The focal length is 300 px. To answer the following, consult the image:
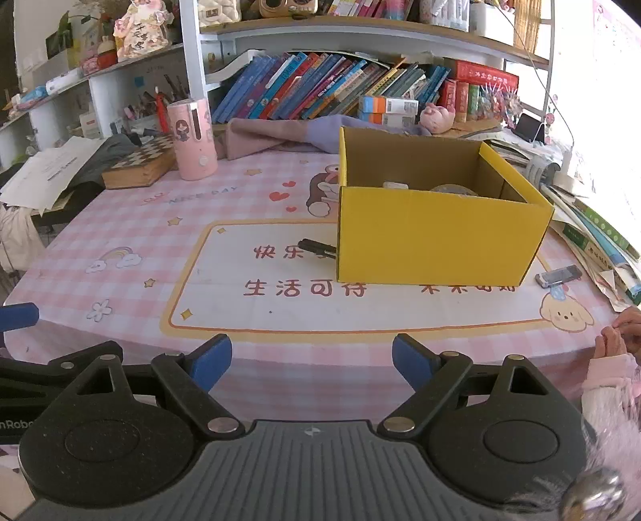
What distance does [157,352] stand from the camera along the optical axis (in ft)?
0.912

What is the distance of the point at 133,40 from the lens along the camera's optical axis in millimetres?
505

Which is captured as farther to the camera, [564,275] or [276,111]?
[276,111]

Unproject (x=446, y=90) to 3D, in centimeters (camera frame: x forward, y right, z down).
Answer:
(65.0, 36.9, -48.0)

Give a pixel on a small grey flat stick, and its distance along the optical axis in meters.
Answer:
[558, 275], 0.328 meters

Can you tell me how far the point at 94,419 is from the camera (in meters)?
0.046

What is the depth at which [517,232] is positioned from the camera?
268mm

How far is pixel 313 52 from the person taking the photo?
0.636m

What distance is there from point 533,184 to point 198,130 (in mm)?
680

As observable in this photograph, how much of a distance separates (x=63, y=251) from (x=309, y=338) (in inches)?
19.07

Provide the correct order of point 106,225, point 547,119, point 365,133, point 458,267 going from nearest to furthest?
point 458,267 → point 365,133 → point 106,225 → point 547,119

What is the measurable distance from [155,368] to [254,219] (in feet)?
1.273

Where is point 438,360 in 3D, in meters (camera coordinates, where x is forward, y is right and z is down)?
(0.088, 0.041, 0.030)

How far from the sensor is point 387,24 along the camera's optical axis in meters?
0.513

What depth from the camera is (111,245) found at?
0.415 meters

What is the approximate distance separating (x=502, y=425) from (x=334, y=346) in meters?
0.234

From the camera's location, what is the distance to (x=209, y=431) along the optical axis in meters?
0.052

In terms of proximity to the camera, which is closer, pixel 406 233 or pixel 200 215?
pixel 406 233
